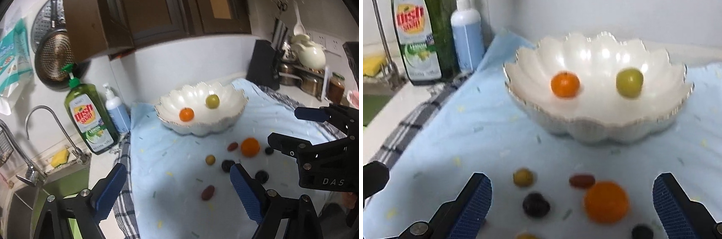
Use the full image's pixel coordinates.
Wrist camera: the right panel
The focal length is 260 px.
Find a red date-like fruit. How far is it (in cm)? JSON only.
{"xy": [581, 181], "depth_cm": 28.0}
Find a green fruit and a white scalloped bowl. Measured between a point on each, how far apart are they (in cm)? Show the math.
Green fruit: pixel (629, 84), depth ≈ 40.2 cm
White scalloped bowl: pixel (665, 71), depth ≈ 42.1 cm
Gap across the image ≈ 7.2 cm
Depth gap = 42.1 - 40.2 = 1.9 cm
Total distance = sqrt(gap across the image^2 + depth gap^2) = sqrt(7.2^2 + 1.9^2) = 7.4 cm
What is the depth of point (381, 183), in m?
0.107
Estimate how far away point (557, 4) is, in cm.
48.2
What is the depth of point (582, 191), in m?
0.278
